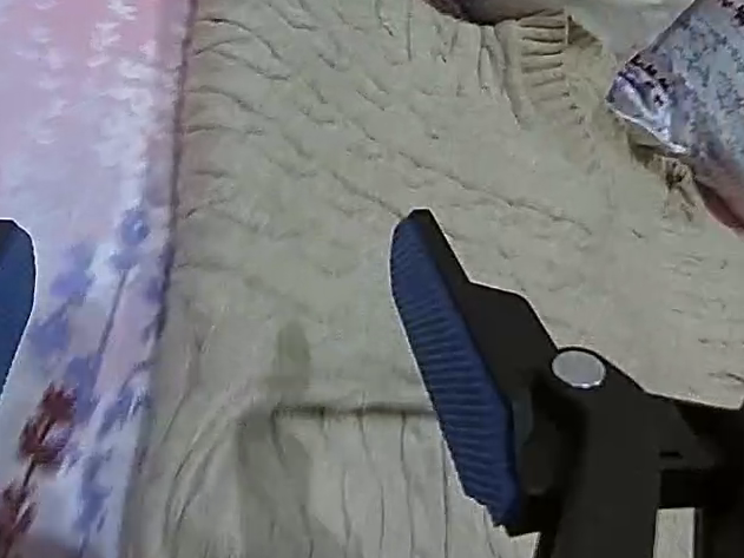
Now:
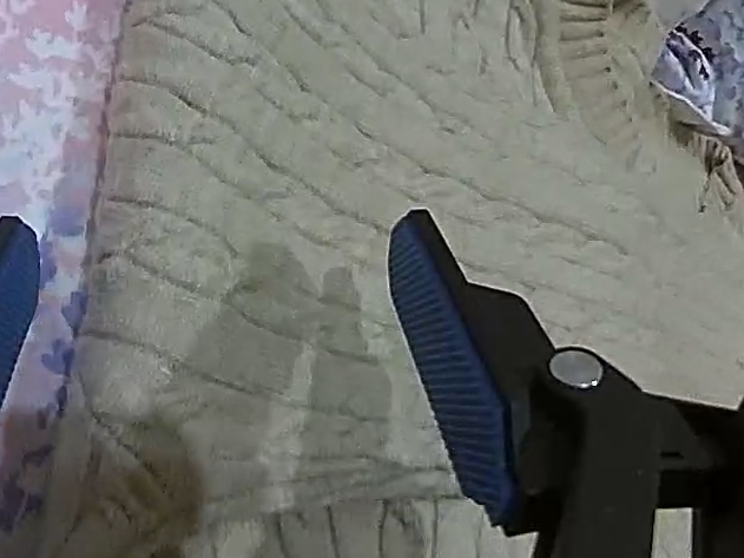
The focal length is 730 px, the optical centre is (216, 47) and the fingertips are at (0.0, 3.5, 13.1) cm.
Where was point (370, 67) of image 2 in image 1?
[372, 87]
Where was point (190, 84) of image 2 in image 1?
[243, 92]
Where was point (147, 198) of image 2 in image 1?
[218, 171]
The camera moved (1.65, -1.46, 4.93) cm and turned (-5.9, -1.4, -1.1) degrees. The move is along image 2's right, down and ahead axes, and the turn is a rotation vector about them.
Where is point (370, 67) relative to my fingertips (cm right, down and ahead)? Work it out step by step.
In image 1: (372, 87)
Lens distortion: small
Corrected for the turn = (372, 87) rotated by (5.9, 1.4, 1.1) degrees = (391, 15)
Disparity in y = 15 - 67 = -52 px
Pixels from centre = 15 - 47 = -32 px
Depth = (focal length * move down - pixels from centre * move ahead) / disparity = (730 * (-1.46) - (-32) * 4.93) / (-52) = (-1065.8 - (-157.76)) / (-52) = -908.04 / (-52) = 17.5 cm
Right of the camera = (x - centre x) * depth / focal length = (370 - 216) * 17.5 / 730 = 3.7 cm
Down from the camera = (y - centre y) * depth / focal length = (67 - 47) * 17.5 / 730 = 0.5 cm
Offset = (right, down, depth) - fingertips = (3.7, 0.5, 17.5) - (0.0, 3.5, 13.1) = (3.7, -3.0, 4.4) cm
Would closing now pinch that exact spot? no
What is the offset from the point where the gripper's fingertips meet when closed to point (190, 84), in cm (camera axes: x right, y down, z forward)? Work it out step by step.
In image 1: (243, 92)
Lens distortion: small
Corrected for the turn = (243, 92) rotated by (5.9, 1.4, 1.1) degrees = (261, 17)
Disparity in x = 261 - 190 = 71 px
Pixels from centre = 261 - 216 = 45 px
Depth = (focal length * move right - pixels from centre * move ahead) / disparity = (730 * 1.65 - 45 * 4.93) / 71 = (1204.5 - 221.85) / 71 = 982.65 / 71 = 13.8 cm
Right of the camera = (x - centre x) * depth / focal length = (190 - 216) * 13.8 / 730 = -0.5 cm
Down from the camera = (y - centre y) * depth / focal length = (84 - 47) * 13.8 / 730 = 0.7 cm
Offset = (right, down, depth) - fingertips = (-0.5, 0.7, 13.8) - (0.0, 3.5, 13.1) = (-0.5, -2.8, 0.7) cm
Would closing now pinch that exact spot? no
